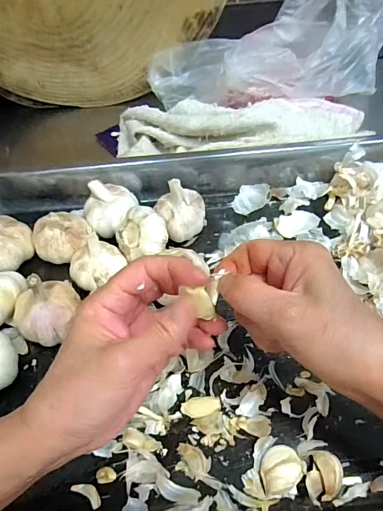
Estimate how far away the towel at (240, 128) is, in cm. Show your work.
Edge pixels: (120, 133), (363, 112)
Actual size ≈ 30.7 cm
Apparent size = √((363 − 120)² + (133 − 112)²) = 244 px
Focal length ≈ 380 px
Depth = focal length × actual size / apparent size = 380 × 30.7 / 244 = 47.8 cm
